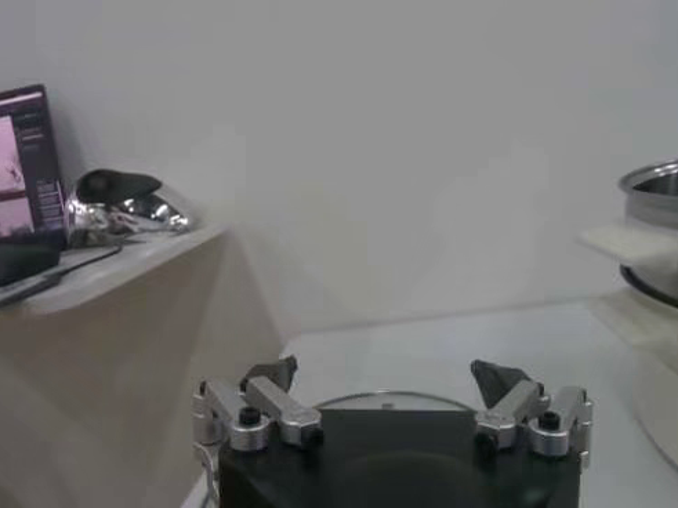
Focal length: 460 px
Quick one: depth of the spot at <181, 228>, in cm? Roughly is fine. 71cm
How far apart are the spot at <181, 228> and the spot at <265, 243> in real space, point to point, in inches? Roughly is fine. 5in
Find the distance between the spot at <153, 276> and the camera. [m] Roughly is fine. 0.81m
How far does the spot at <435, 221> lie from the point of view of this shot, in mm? 698mm
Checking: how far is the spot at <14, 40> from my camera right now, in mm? 782mm
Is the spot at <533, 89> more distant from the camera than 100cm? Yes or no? No
